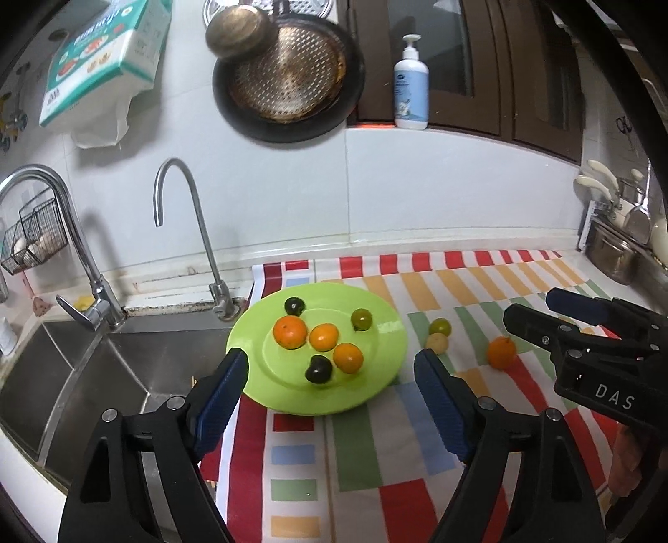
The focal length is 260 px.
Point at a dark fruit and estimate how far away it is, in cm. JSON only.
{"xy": [318, 372], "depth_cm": 25.1}
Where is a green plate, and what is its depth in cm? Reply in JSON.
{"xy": [277, 383], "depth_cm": 25.6}
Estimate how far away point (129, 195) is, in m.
0.35
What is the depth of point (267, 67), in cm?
24.9
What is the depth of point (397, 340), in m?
0.29
